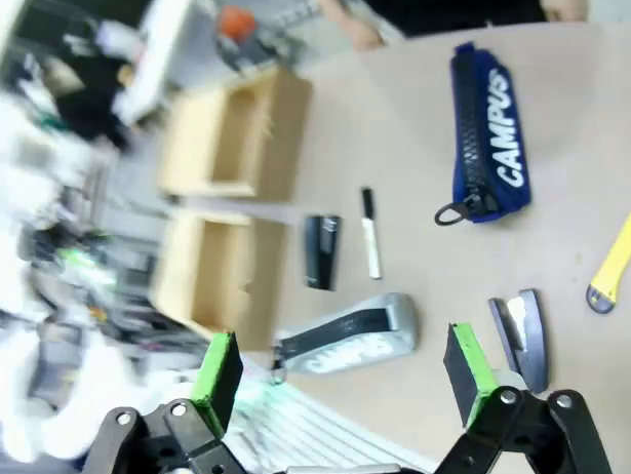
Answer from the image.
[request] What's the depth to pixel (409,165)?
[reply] 51.4 cm
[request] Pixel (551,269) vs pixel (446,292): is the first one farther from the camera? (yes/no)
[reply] No
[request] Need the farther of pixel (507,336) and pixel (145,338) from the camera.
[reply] Pixel (145,338)
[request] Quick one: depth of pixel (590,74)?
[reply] 33.3 cm
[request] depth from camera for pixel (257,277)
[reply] 64.1 cm
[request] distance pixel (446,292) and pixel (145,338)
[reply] 236.5 cm
